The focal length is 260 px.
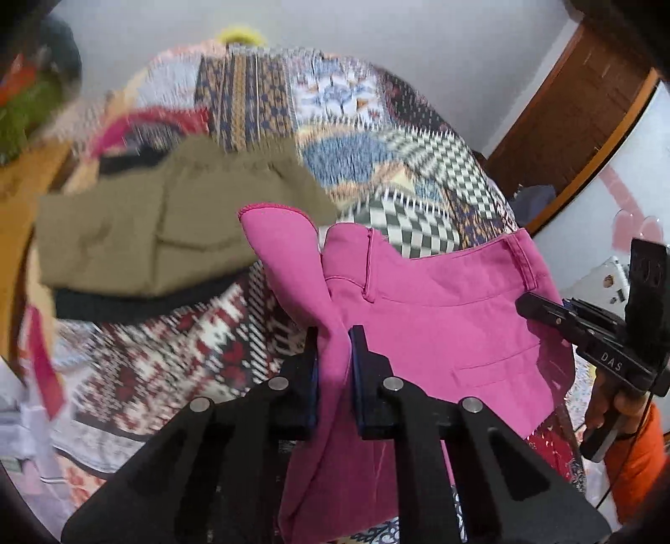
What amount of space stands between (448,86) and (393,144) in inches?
61.91

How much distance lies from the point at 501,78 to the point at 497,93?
0.147 metres

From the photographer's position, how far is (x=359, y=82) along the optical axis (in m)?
0.441

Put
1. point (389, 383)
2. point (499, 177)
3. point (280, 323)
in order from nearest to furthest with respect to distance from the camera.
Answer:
point (389, 383) < point (280, 323) < point (499, 177)

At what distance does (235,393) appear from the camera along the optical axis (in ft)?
0.485

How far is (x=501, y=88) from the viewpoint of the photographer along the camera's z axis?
1.296m

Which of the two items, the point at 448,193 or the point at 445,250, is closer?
the point at 445,250

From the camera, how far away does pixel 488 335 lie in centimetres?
15.5

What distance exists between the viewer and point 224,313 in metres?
0.169

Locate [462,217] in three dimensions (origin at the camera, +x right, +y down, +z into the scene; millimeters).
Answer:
(169, -70, 312)

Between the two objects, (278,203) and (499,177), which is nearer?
(278,203)

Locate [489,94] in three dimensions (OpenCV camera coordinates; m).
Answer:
(1.161, -1.329, 1.350)

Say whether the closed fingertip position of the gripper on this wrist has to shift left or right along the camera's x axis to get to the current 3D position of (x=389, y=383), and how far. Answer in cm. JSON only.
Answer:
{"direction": "right", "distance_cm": 1.8}

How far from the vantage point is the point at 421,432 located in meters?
0.055

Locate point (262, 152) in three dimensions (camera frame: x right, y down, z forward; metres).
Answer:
(-0.089, -0.143, 0.282)

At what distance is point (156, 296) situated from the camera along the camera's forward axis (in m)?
0.188

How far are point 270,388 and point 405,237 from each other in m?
0.182

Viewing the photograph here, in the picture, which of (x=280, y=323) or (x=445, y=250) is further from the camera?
(x=445, y=250)

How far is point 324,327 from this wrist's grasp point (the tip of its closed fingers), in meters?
0.028

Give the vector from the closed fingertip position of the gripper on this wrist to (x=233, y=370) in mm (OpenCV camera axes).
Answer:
(-69, 34, 25)

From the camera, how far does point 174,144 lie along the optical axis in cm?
29.7

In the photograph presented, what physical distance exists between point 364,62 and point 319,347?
65.6 centimetres

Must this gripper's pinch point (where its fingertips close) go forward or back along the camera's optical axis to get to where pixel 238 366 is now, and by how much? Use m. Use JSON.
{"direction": "forward", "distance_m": 0.028}

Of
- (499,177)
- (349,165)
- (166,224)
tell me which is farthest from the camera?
(499,177)

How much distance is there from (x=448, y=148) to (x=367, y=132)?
19.7 cm

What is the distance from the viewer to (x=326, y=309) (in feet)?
0.357

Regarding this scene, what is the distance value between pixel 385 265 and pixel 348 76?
51.7 centimetres
